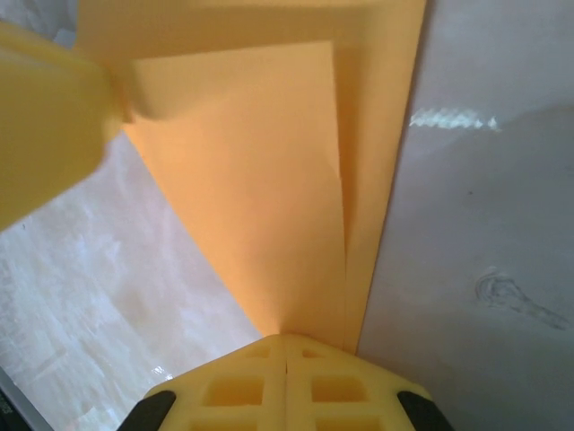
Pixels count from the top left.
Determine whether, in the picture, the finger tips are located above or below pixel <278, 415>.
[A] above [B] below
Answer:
[A] above
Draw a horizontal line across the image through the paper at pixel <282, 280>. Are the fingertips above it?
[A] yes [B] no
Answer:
[B] no
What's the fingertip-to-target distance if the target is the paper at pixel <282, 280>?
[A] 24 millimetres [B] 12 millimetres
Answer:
[A] 24 millimetres
